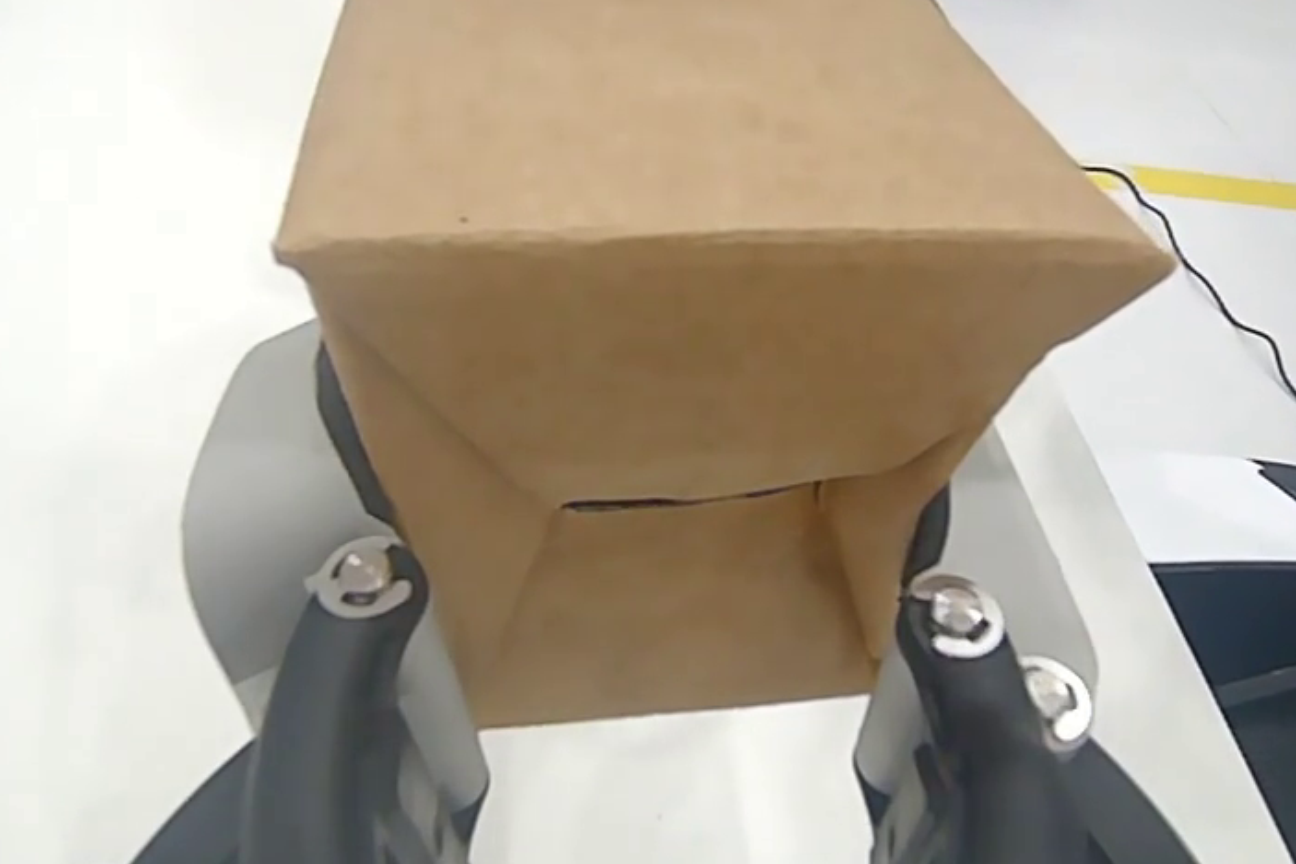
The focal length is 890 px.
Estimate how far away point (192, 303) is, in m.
0.37
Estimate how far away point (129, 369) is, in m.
0.34
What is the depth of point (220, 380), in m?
0.34
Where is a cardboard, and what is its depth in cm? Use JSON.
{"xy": [681, 249], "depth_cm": 7.2}
